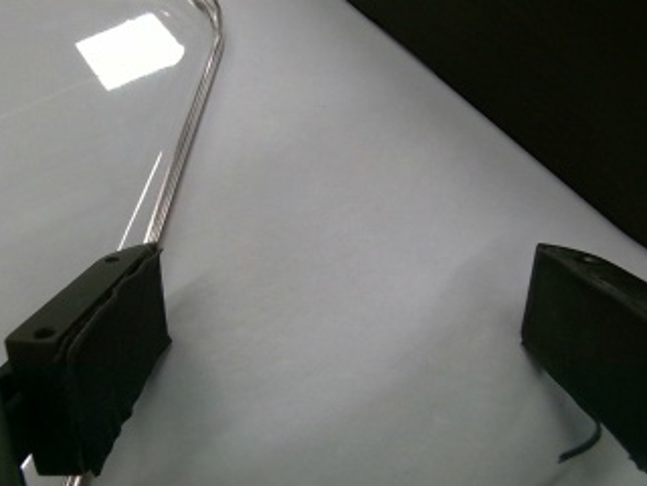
The estimated depth of the surface at <15, 100> from the camera is 13.2 cm.
For the surface at <182, 320> versus the surface at <87, 41>, closer to the camera is the surface at <182, 320>.
Of the two, the surface at <391, 100> and the surface at <482, 288>, the farther is the surface at <391, 100>.
Of the surface at <229, 446> and the surface at <1, 92>, the camera is farther from the surface at <1, 92>.
Measured point to point, the surface at <87, 41> and the surface at <391, 100> are 10.4 cm apart.
A straight line from the surface at <1, 92> to the surface at <482, 288> would be 15.4 cm long.
The 3D distance between the surface at <229, 446> and the surface at <182, 320> comes to 2.9 cm.
